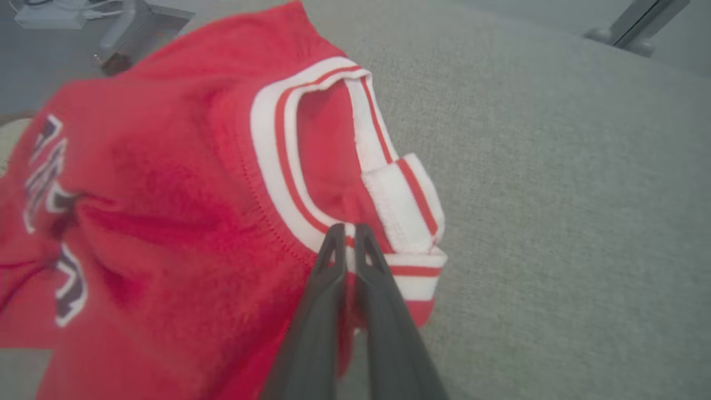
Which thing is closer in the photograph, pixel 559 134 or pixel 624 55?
pixel 559 134

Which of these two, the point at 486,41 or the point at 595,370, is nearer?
the point at 595,370

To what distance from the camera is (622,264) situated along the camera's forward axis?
127mm

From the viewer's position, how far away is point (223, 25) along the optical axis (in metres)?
0.148

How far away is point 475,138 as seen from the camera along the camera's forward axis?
0.148m

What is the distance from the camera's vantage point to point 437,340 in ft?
0.366

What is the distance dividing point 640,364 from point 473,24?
220 mm

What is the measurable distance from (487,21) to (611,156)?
12.6 centimetres

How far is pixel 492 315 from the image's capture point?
11.6 centimetres

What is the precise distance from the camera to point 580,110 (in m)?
0.163

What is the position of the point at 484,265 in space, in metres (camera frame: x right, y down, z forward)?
(0.058, 0.024, 0.123)

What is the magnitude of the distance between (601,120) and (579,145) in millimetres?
32

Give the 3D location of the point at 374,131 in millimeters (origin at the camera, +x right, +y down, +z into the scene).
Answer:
(9, -40, 134)

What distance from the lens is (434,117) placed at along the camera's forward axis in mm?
151

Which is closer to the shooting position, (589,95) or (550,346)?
(550,346)

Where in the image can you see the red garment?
(167, 194)

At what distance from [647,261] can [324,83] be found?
7.20 inches

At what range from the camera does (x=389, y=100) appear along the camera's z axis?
15.3cm
